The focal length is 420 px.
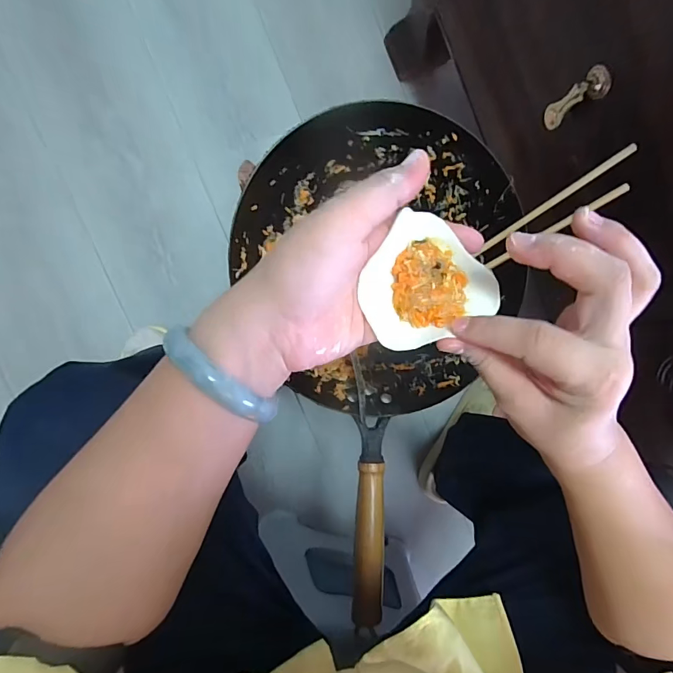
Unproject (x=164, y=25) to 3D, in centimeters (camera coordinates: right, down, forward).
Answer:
(-26.8, -49.3, 72.8)

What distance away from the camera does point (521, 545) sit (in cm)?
36.5

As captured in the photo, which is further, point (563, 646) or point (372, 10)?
point (372, 10)

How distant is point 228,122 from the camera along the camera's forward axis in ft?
2.409

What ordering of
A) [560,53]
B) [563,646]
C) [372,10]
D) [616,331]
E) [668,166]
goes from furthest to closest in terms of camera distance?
[372,10]
[560,53]
[668,166]
[563,646]
[616,331]

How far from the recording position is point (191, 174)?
0.730 meters

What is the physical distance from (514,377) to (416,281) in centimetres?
7.6

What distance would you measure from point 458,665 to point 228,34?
35.72 inches

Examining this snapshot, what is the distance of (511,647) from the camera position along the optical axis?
0.321m

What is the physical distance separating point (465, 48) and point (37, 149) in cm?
64.7

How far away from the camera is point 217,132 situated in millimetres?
734

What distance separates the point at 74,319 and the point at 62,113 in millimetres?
317

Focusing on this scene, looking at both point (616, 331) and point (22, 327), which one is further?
point (22, 327)

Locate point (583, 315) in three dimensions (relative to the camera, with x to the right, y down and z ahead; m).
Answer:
(0.123, -0.009, 0.198)

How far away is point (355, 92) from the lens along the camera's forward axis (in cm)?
75.3

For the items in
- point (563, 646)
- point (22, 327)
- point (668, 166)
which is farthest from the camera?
point (22, 327)

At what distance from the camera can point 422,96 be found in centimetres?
78.6

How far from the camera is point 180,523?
0.710ft

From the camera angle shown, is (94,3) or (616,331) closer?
(616,331)

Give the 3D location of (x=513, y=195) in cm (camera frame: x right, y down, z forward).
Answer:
(18.3, -14.0, 42.3)

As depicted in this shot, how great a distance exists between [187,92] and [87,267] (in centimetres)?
32.7

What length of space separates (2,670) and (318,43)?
85.7cm

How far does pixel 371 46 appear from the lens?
2.478ft
